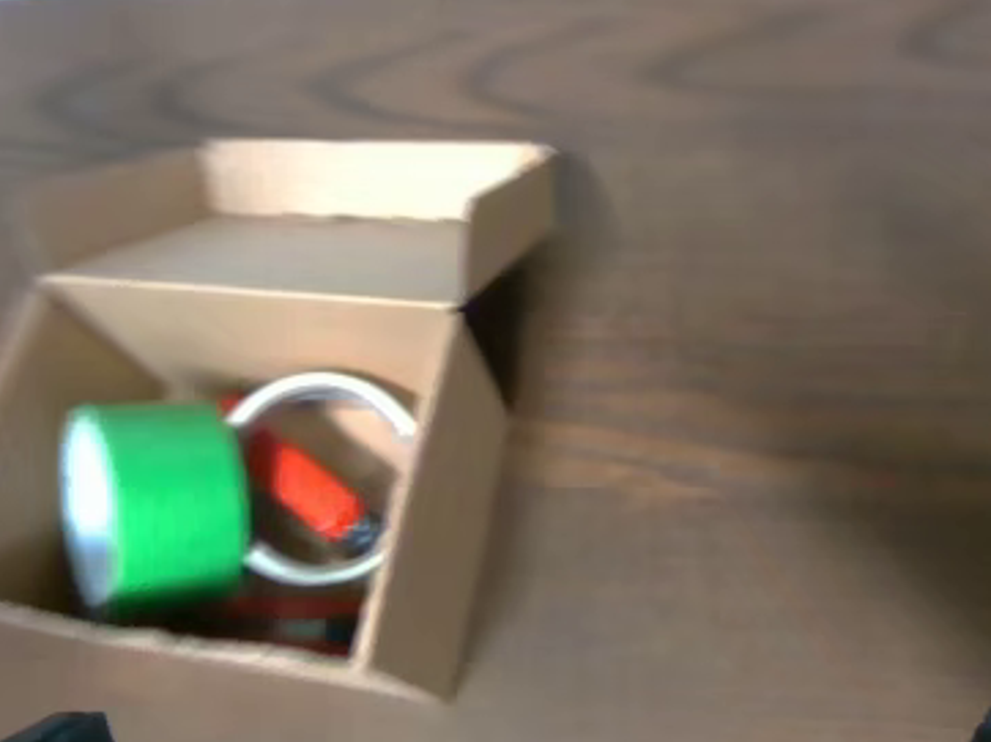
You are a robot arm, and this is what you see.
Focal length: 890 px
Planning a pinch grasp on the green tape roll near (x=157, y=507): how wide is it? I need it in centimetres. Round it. 7 centimetres.
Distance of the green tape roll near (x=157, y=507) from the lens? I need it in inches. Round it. 13 inches.
